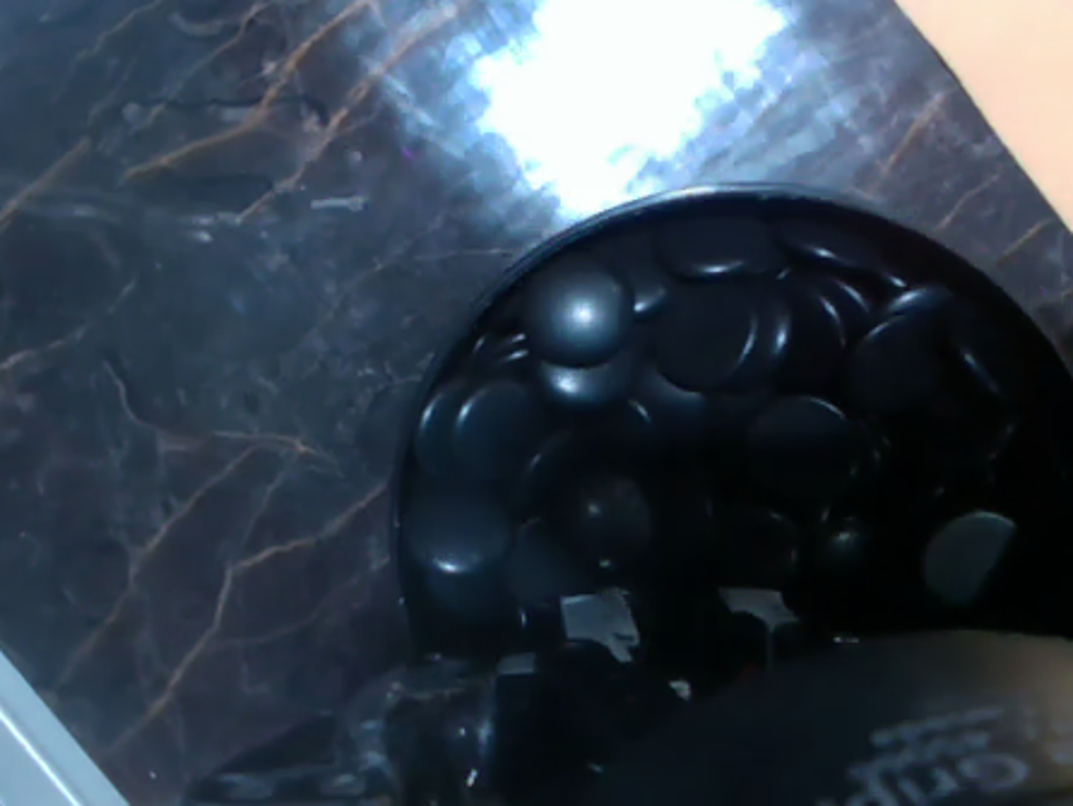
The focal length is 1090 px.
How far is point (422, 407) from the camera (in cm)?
20.3
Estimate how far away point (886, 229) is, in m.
0.194
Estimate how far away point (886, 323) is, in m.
0.198
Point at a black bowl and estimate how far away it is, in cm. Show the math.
Position in the image: (744, 393)
Edges: (741, 188), (754, 585)
Size in the image = √((754 - 741)² + (585 - 188)²) = 397 px
Real size ≈ 7.5 cm
Depth = focal length · real size / size in the image = 1090 · 7.5 / 397 = 20.6 cm
